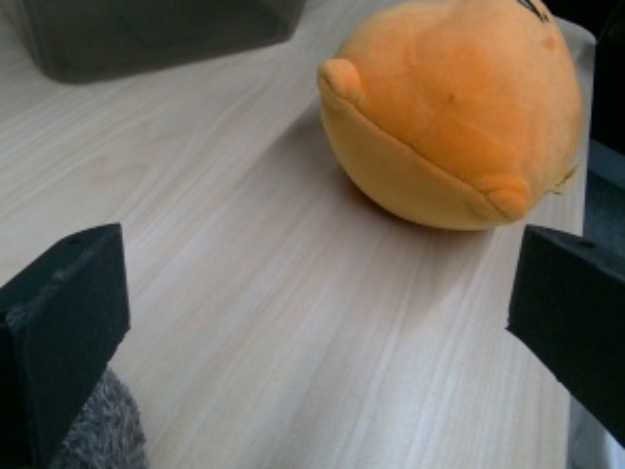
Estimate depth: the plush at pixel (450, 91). 0.192 m.
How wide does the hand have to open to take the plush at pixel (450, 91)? 0.120 m.
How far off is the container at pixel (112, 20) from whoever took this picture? 0.275 m.
